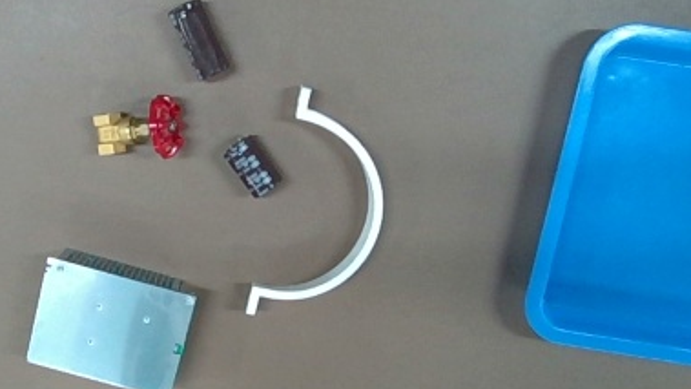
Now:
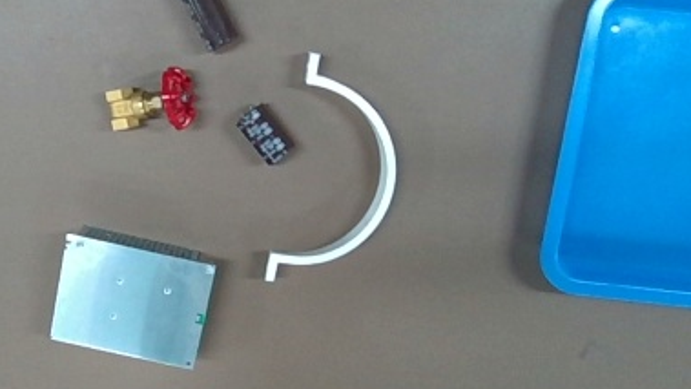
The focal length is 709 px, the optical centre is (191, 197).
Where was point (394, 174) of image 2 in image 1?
[381, 213]
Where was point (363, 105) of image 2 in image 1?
[353, 142]
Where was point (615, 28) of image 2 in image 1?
[611, 76]
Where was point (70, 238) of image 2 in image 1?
[51, 261]
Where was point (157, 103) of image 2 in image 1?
[145, 130]
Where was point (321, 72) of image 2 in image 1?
[312, 106]
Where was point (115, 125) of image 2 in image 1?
[102, 149]
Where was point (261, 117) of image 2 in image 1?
[249, 150]
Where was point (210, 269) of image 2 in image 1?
[190, 300]
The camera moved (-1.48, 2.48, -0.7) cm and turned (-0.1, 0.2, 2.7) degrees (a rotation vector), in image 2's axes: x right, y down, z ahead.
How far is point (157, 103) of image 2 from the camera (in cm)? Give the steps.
Match in image 1: (145, 130)
Lens distortion: small
With the camera's turn undone = (145, 130) rotated by (0.1, -0.2, -2.7) degrees = (139, 131)
Disparity in y = 131 - 103 = 28 px
Pixels from centre = 131 - 197 = -66 px
Depth = (focal length * move down - pixels from centre * move ahead) / disparity = (709 * 2.48 - (-66) * (-0.7)) / 28 = (1758.32 - 46.2) / 28 = 1712.12 / 28 = 61.1 cm
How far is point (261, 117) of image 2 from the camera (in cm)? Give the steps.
Match in image 1: (249, 150)
Lens distortion: small
With the camera's turn undone = (249, 150) rotated by (0.1, -0.2, -2.7) degrees = (244, 146)
Disparity in y = 146 - 117 = 29 px
Pixels from centre = 146 - 197 = -51 px
Depth = (focal length * move down - pixels from centre * move ahead) / disparity = (709 * 2.48 - (-51) * (-0.7)) / 29 = (1758.32 - 35.7) / 29 = 1722.62 / 29 = 59.4 cm
